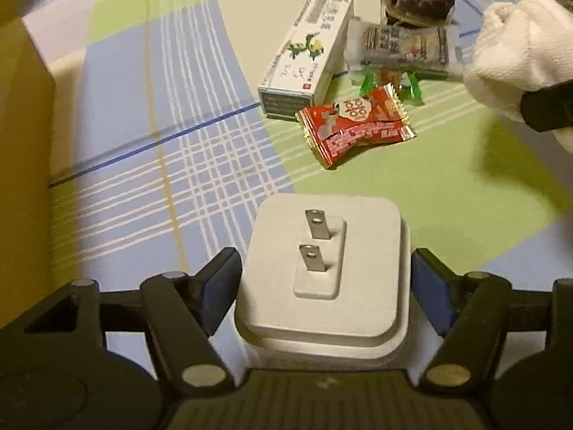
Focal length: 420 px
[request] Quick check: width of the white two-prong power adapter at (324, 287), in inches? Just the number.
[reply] 2.2
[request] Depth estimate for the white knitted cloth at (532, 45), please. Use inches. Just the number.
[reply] 6.4
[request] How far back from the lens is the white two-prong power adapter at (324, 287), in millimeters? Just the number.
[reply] 130
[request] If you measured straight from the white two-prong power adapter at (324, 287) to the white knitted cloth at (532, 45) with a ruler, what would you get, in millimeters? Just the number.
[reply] 131
